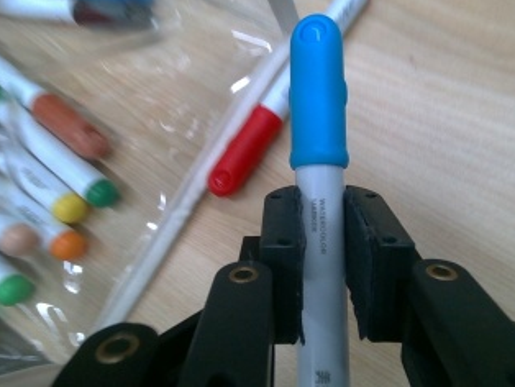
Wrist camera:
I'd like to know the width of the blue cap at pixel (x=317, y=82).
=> 0.7 inches
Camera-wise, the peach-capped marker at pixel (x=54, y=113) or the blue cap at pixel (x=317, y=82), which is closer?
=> The blue cap
